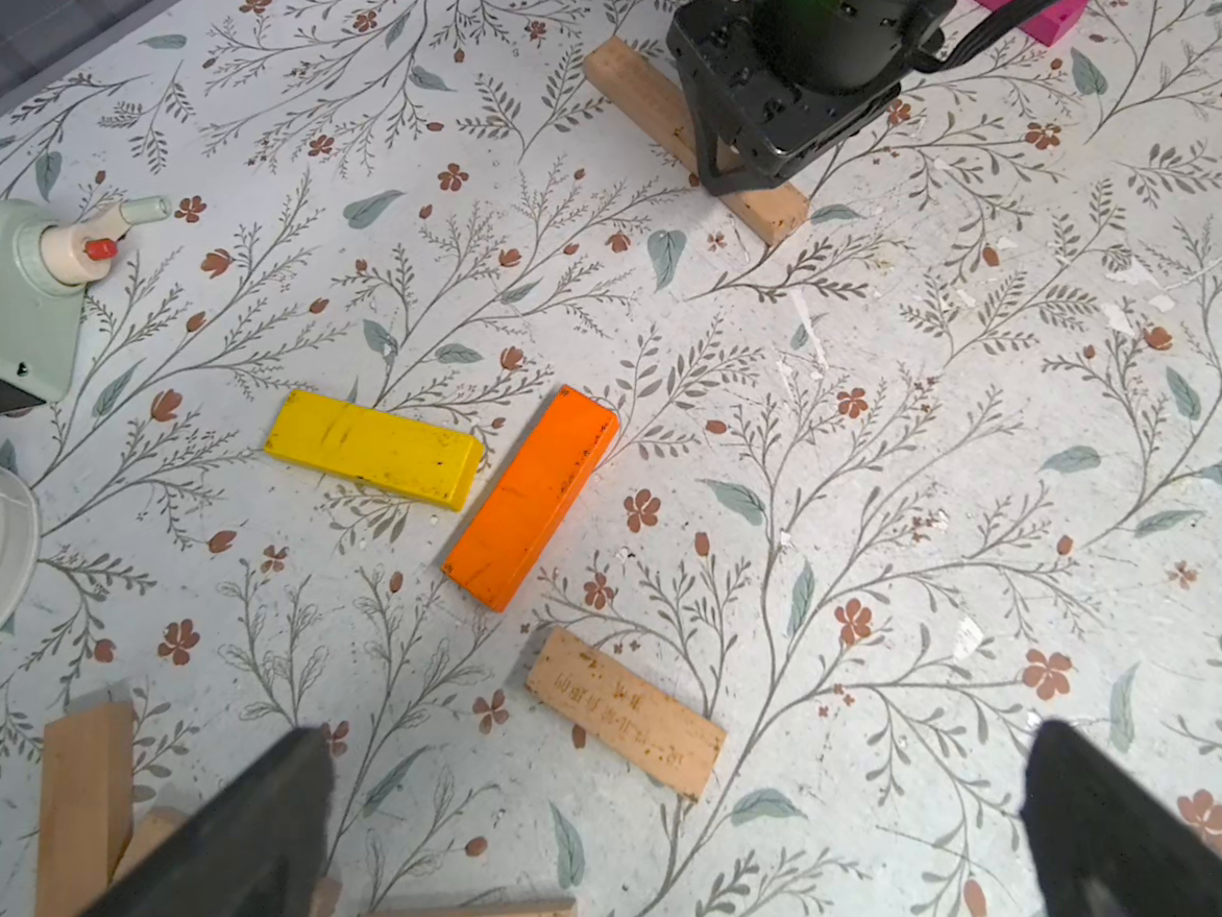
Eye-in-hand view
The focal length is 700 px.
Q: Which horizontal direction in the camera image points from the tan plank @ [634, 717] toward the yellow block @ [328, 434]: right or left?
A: left
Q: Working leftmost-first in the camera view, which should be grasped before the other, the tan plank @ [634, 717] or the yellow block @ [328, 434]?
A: the yellow block
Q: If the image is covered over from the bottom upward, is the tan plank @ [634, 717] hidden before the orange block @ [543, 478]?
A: yes
